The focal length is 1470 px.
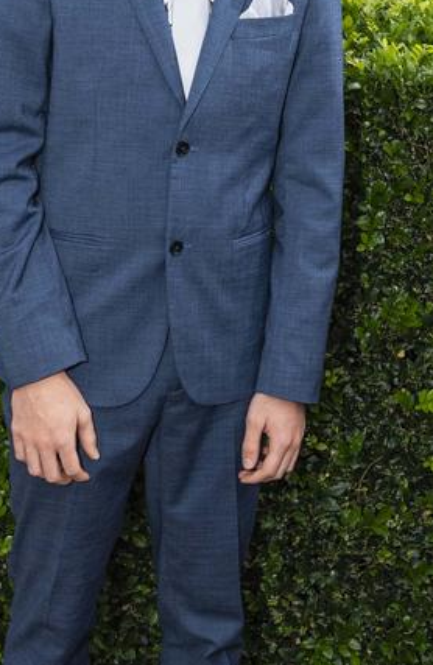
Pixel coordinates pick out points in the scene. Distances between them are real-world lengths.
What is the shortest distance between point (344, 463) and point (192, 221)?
0.87m

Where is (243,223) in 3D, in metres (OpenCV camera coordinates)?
(0.05, -0.20, 2.70)

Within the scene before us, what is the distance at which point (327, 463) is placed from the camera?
129 inches

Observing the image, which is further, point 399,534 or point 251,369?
point 399,534

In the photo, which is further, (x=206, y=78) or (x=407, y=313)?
(x=407, y=313)

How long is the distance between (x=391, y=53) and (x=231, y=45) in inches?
22.3

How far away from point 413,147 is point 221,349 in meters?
0.69

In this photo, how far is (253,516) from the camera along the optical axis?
2.93 metres

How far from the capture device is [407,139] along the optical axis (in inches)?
121

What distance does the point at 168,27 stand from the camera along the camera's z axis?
8.53ft

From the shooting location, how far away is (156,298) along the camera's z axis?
2669 mm

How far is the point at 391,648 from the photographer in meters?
3.40

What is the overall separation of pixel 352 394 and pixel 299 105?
782mm

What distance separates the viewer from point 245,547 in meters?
2.97

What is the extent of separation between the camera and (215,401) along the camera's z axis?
107 inches

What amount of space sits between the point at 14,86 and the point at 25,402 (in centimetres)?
57

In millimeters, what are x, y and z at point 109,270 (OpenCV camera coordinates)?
(-194, -113, 2650)

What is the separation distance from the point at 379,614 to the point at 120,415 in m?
1.01

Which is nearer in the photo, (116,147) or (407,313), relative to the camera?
(116,147)

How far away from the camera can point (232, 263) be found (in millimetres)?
2698

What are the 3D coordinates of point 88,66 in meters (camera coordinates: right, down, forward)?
(-0.23, -0.47, 2.58)
